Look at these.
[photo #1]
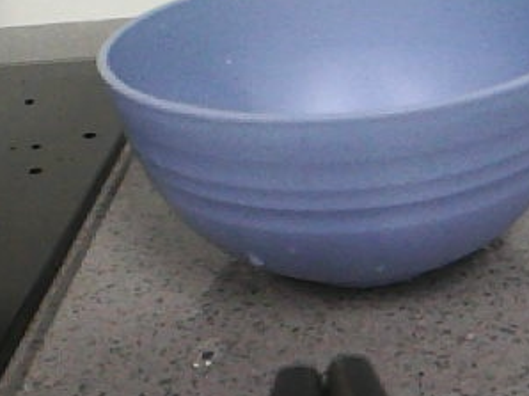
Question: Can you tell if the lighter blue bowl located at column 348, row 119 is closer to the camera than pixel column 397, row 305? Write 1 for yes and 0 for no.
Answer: 1

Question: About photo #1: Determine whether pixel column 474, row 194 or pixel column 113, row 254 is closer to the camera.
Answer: pixel column 474, row 194

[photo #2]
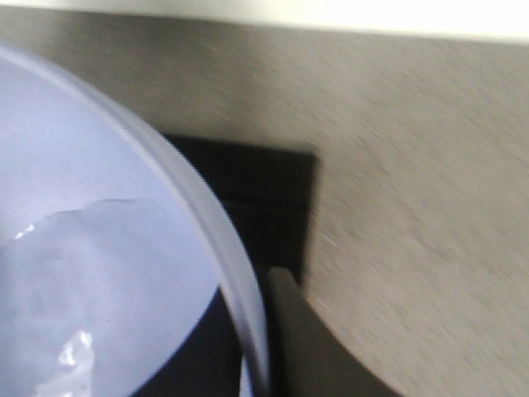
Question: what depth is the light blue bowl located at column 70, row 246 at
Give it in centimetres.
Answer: 15.3

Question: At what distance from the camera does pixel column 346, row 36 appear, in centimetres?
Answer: 36.8

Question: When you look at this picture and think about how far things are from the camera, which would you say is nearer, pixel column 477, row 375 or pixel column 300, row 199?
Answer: pixel column 477, row 375

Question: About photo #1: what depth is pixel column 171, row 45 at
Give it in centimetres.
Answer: 30.5

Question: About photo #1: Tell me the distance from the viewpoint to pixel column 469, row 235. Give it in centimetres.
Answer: 22.7

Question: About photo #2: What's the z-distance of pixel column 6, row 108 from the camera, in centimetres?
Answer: 12.8

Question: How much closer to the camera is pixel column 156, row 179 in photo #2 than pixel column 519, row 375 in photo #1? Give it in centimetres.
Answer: 7.7

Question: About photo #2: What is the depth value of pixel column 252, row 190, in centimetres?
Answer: 33.8

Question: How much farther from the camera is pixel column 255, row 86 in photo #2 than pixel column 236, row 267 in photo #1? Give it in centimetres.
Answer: 8.2

